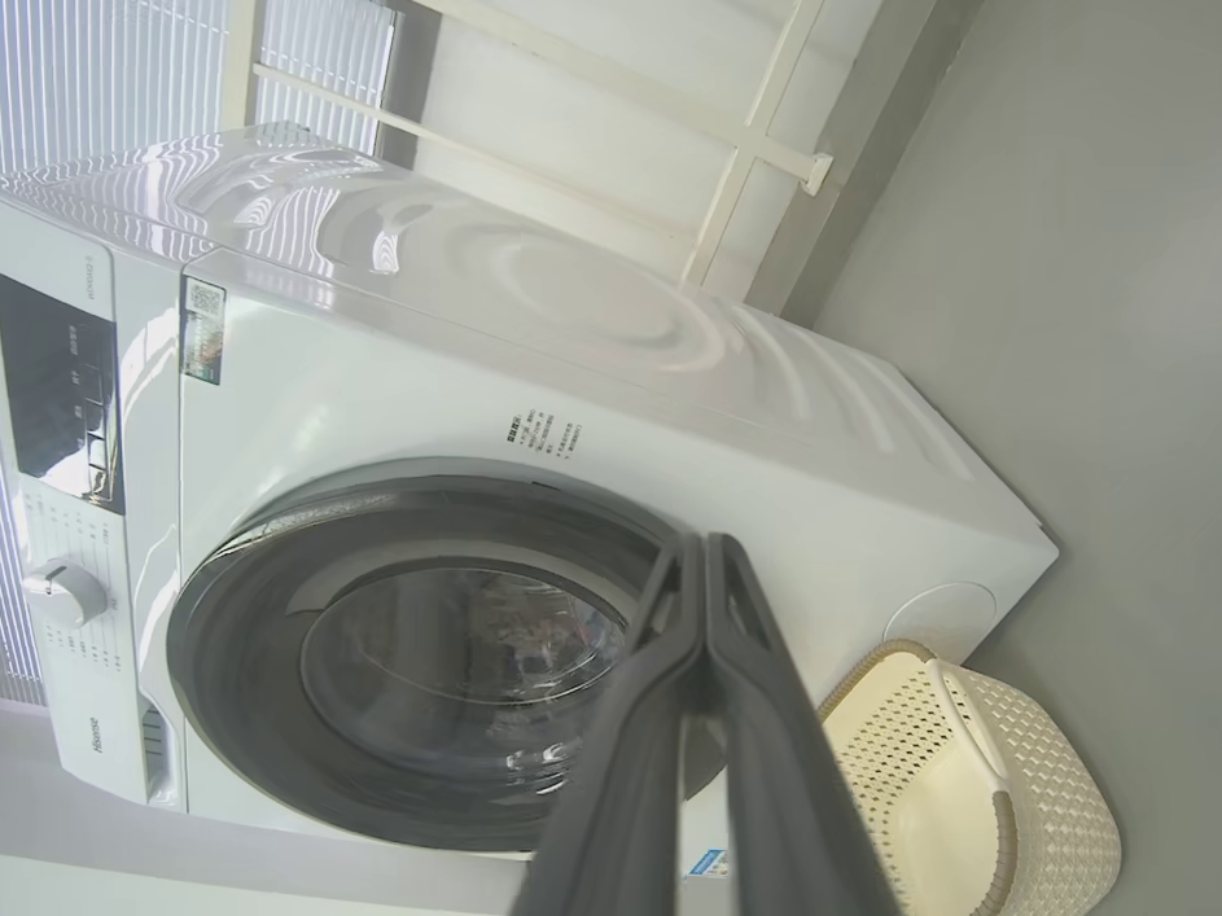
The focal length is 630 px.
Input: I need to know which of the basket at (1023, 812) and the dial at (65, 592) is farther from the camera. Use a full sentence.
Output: Looking at the basket at (1023, 812) and the dial at (65, 592), the one further back is the dial.
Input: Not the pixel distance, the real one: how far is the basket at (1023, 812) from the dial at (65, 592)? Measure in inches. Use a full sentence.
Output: The 3D distance between the basket at (1023, 812) and the dial at (65, 592) comes to 28.0 in.
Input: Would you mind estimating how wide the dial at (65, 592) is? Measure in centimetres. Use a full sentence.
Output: In reality, the dial at (65, 592) is 5.7 cm wide.
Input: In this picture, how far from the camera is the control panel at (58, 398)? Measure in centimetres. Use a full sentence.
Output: The control panel at (58, 398) sits 40.6 cm from the camera.
